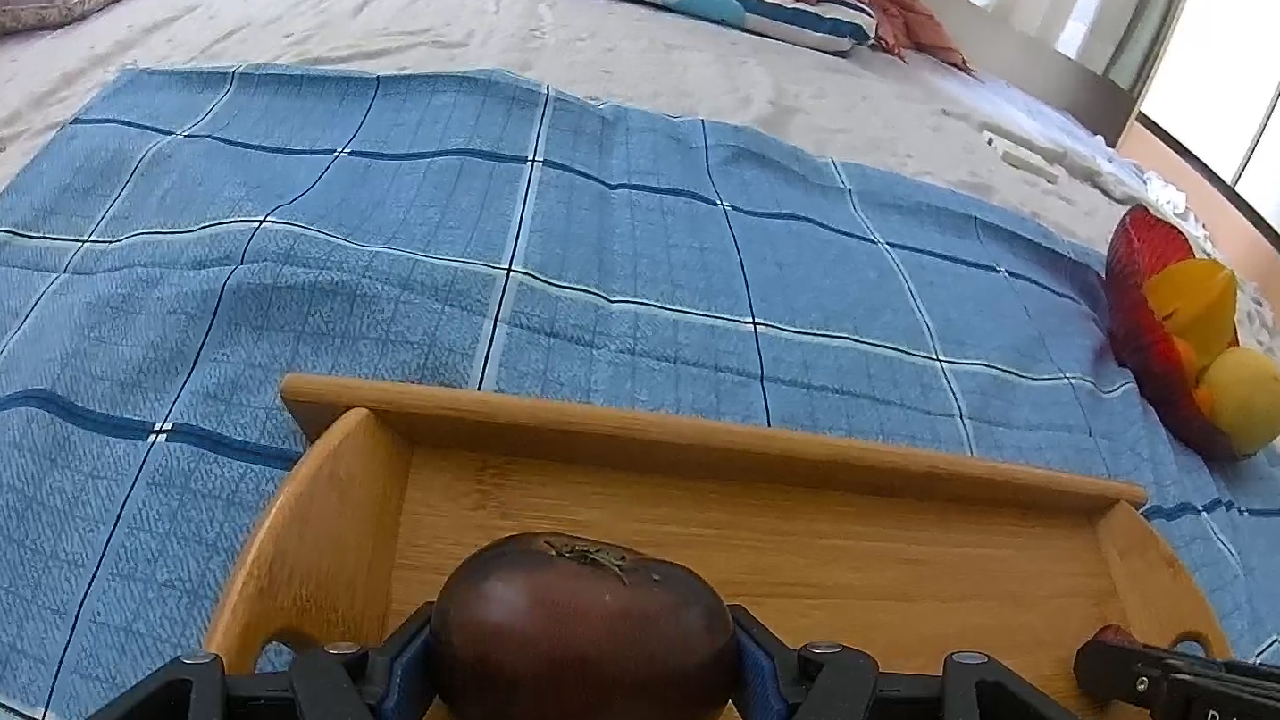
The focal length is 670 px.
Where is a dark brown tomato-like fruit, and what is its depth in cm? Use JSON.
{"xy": [582, 652], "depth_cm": 11.3}
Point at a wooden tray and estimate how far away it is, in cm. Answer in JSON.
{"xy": [770, 518], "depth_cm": 21.5}
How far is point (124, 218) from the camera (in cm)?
25.5
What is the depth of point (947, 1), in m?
1.110
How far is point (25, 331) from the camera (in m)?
0.205
